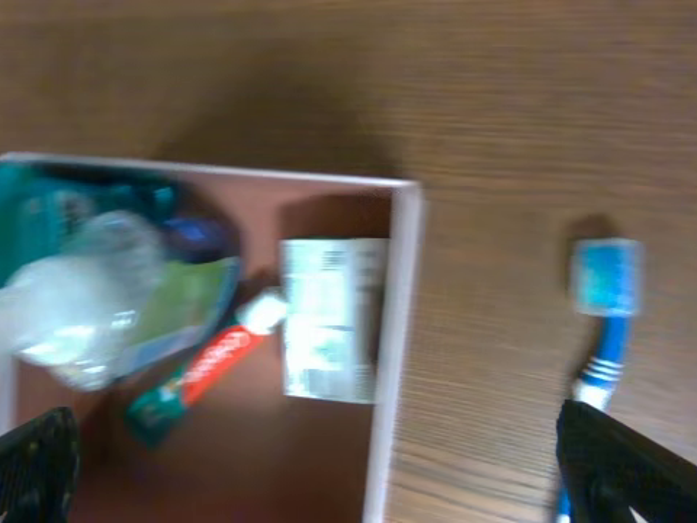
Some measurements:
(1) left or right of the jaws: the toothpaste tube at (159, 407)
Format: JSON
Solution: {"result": "left"}
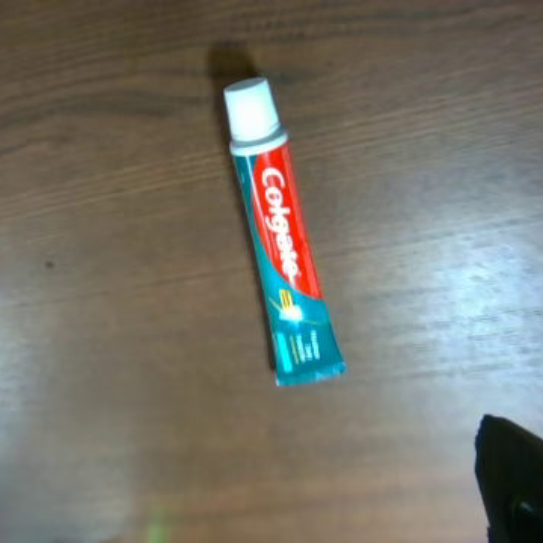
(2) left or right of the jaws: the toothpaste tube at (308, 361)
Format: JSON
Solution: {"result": "right"}
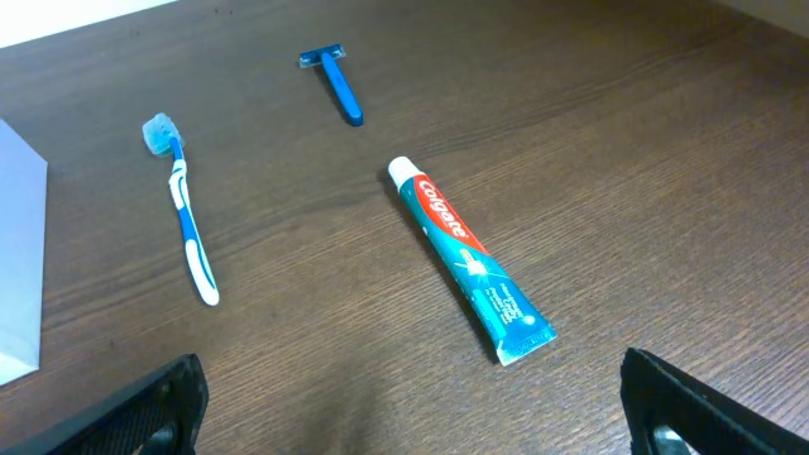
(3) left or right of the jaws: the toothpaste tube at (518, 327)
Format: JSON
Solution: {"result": "right"}
